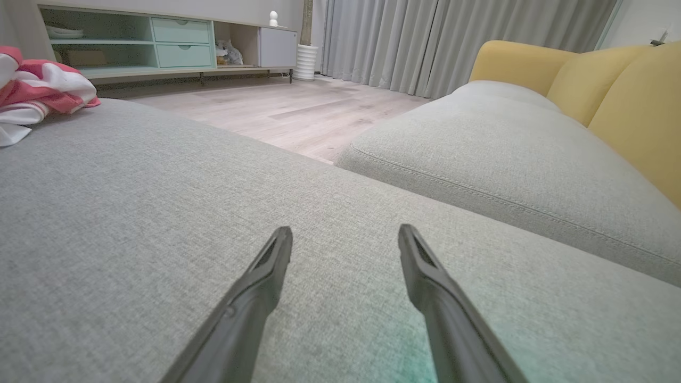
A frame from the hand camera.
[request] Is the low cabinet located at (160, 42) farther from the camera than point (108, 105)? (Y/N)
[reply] Y
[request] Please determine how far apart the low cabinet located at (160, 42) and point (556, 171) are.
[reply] 218.5 cm
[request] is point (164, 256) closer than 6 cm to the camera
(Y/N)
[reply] N
